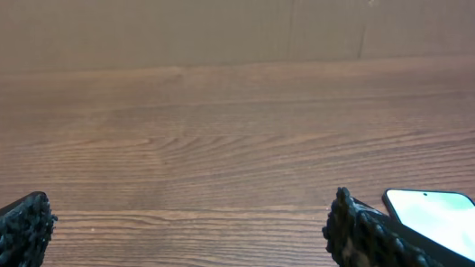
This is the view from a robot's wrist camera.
Question: hmm, the phone near (441, 214)... left of my hand or right? Use a full sentence.
Answer: Relative to my fingers, the phone near (441, 214) is on my right.

Question: Vertical offset of the phone near (441, 214) w.r.t. gripper axis, gripper frame. Use a full sentence.
Answer: On the wrist cam picture, the phone near (441, 214) is away from where the fingers aim, vertically, by 13.4 cm down.

Question: Would the phone near (441, 214) remain out ahead of the end effector after it moves 6 cm forward? Reply YES or NO.
Answer: YES

